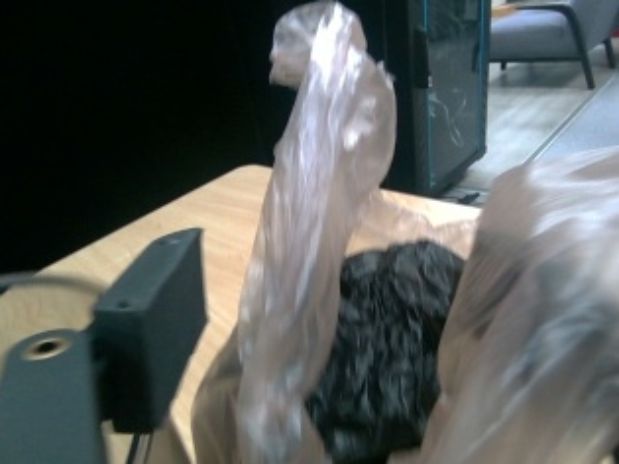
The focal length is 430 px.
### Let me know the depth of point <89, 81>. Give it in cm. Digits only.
98.1

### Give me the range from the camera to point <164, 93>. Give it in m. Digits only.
1.137

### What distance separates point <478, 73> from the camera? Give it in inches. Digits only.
70.1

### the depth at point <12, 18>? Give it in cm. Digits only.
83.8

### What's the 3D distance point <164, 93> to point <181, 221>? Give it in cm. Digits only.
73.7

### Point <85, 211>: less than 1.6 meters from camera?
yes

